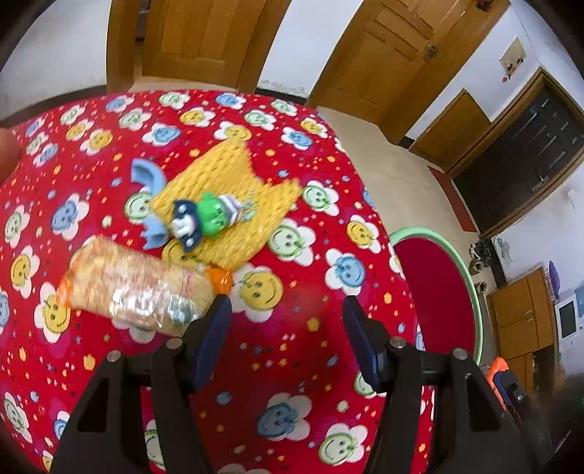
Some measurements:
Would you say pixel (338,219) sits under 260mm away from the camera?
yes
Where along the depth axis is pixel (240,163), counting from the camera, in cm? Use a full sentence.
The camera is separated from pixel (240,163) by 14.5cm.
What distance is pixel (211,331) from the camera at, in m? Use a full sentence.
The distance from the camera to pixel (211,331) is 0.083m.
